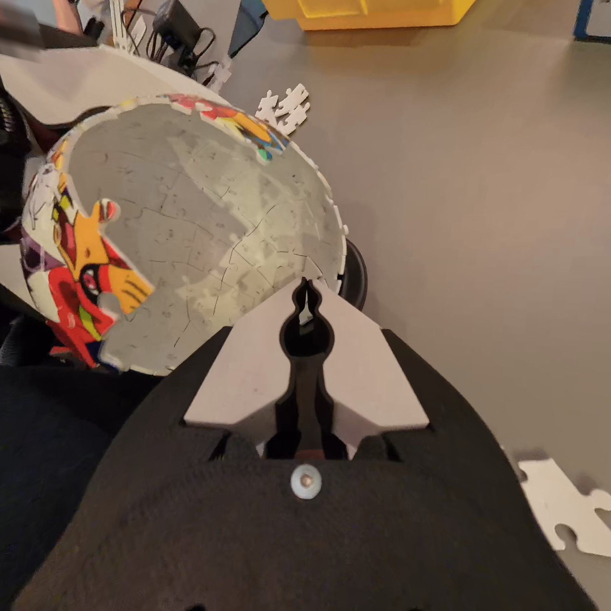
Which is further into the scene, the surface at (541,204) or the grey table seen at (445,191)?
[A] the grey table seen at (445,191)
[B] the surface at (541,204)
A
In three-dimensional space, how far apart are the grey table seen at (445,191) and the surface at (610,200)?
[A] 0.066 metres
[B] 0.109 metres
A
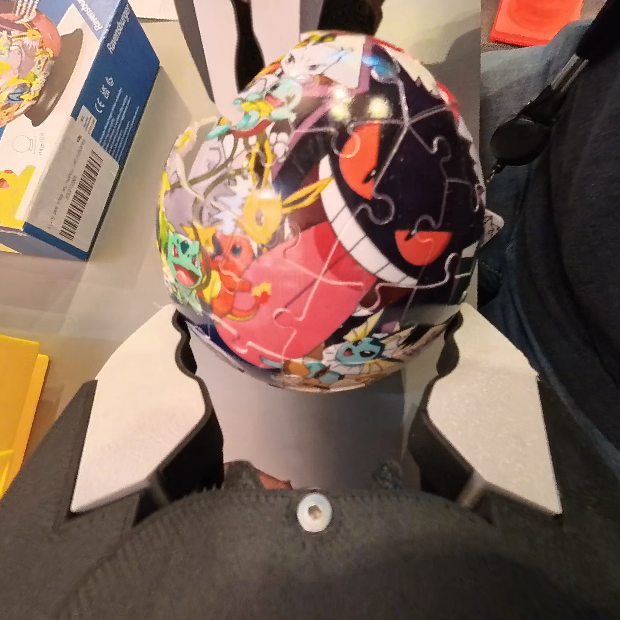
Which is further into the scene, the ball seen at (319,207) or the surface at (310,11)?
[A] the ball seen at (319,207)
[B] the surface at (310,11)
B
In three-dimensional space, how far apart are the ball seen at (319,207) and the surface at (270,527)?
[A] 0.138 metres
[B] 0.065 metres
B
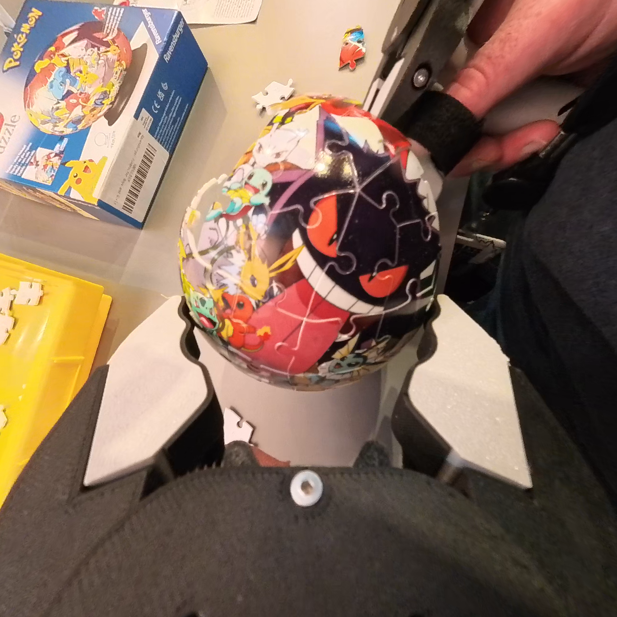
Which is further into the scene, the surface at (175,326) or the yellow tray seen at (60,334)?
[A] the yellow tray seen at (60,334)
[B] the surface at (175,326)
A
In three-dimensional space, how far apart are the yellow tray seen at (60,334) and the grey table seen at (300,43)?
[A] 0.657 metres
[B] 0.341 metres
[C] 1.263 metres
[D] 0.178 metres
B
